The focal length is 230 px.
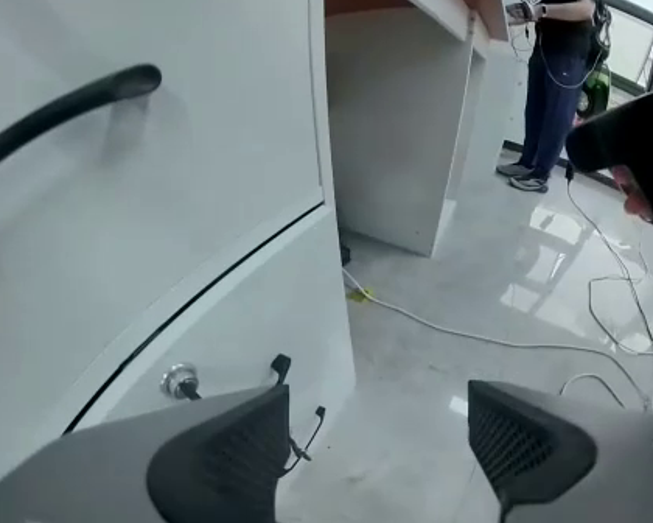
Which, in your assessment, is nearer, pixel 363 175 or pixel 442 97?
pixel 442 97

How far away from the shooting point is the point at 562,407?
0.038m

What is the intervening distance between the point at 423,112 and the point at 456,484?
2.770 feet

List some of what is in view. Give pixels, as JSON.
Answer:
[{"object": "slim dark bar handle", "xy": [31, 136]}]

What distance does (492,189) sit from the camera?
113.9 centimetres

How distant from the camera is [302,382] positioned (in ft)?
0.773

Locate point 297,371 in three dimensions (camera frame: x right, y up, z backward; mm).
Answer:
(-31, -106, -220)

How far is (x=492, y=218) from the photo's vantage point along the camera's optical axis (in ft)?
2.999

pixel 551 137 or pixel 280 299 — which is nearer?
pixel 280 299

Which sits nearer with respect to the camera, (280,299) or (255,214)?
(255,214)

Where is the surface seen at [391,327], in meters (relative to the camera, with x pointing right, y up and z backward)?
(0.165, -0.175, -0.583)

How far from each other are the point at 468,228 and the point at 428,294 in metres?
0.446

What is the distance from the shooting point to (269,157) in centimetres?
12.7

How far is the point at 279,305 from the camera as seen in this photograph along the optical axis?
0.166m

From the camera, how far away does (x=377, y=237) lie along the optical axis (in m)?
0.855

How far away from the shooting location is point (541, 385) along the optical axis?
0.378 metres

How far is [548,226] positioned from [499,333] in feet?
2.653

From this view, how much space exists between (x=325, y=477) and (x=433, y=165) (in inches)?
30.58
